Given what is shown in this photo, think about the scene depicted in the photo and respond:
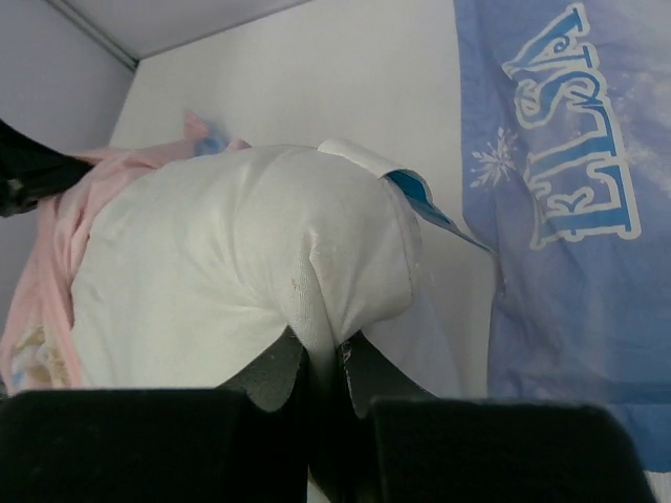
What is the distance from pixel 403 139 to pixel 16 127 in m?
0.742

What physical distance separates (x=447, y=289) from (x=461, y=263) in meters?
0.030

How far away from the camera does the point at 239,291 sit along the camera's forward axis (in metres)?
0.144

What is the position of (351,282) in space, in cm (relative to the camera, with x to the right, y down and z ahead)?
(0.4, 0.7, 11.2)

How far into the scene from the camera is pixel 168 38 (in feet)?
2.850

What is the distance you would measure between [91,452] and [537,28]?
460 millimetres

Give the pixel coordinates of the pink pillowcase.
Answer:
[47, 262]

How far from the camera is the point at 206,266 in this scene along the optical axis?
6.20 inches

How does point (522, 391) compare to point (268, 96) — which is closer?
point (522, 391)

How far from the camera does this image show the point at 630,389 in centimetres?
26.9

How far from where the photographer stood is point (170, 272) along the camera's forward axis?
0.578ft

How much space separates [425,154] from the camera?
47.2 cm

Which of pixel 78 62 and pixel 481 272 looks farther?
pixel 78 62

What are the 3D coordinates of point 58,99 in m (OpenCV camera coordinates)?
(-0.563, -0.317, 0.825)

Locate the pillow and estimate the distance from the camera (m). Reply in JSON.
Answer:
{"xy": [231, 252], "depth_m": 0.146}

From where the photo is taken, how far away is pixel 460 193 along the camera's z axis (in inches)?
17.13

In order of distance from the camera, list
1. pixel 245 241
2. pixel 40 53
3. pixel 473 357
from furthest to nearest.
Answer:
pixel 40 53, pixel 473 357, pixel 245 241

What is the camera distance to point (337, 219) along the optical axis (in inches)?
4.53

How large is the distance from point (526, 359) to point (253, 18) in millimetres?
753
